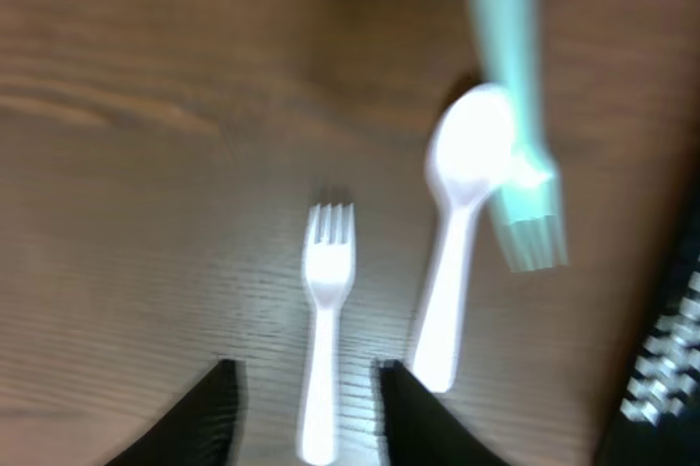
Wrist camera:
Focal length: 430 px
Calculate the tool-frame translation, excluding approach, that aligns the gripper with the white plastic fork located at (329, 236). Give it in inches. Right: 0.5 inches, down: 1.1 inches.
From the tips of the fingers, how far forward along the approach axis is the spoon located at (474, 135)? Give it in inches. 4.9 inches.
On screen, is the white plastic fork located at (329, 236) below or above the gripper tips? Above.
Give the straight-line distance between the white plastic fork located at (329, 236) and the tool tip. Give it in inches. 5.1 inches.
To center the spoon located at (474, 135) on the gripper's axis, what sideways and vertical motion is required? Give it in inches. Right: 3.1 inches, up: 1.0 inches.
